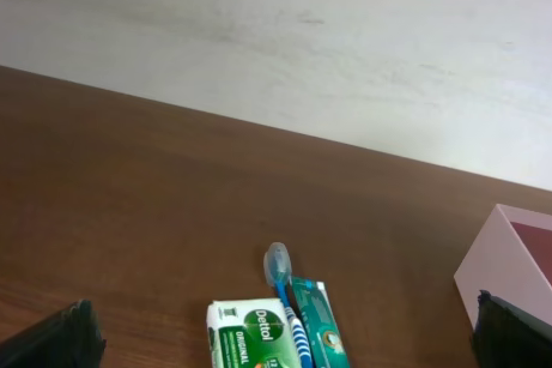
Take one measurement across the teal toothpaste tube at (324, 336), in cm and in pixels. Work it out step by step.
True span ≈ 2.3 cm
Opposite edges: (310, 341), (339, 332)
Span in pixels = √((339 - 310)² + (341 - 332)²) = 30 px
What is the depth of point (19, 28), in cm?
58.9
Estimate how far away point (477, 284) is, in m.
0.353
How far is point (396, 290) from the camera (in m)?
0.364
